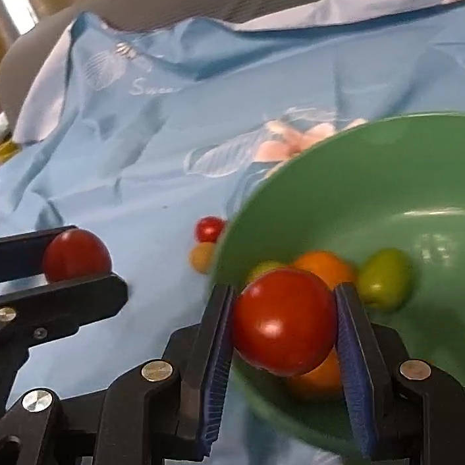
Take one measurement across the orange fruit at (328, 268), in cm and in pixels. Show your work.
Actual size ~ 3.3 cm
Opposite edges: (303, 254), (351, 282)
Size in the image = sqrt((351 - 303)**2 + (282 - 254)**2) = 56 px
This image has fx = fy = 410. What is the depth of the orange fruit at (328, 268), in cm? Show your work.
Depth = focal length * actual size / size in the image = 410 * 3.3 / 56 = 24.2 cm
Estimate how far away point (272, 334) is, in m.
0.100
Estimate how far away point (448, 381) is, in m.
0.072
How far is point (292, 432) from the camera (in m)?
0.128
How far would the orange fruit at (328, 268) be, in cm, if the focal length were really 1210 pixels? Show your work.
Depth = focal length * actual size / size in the image = 1210 * 3.3 / 56 = 71.3 cm
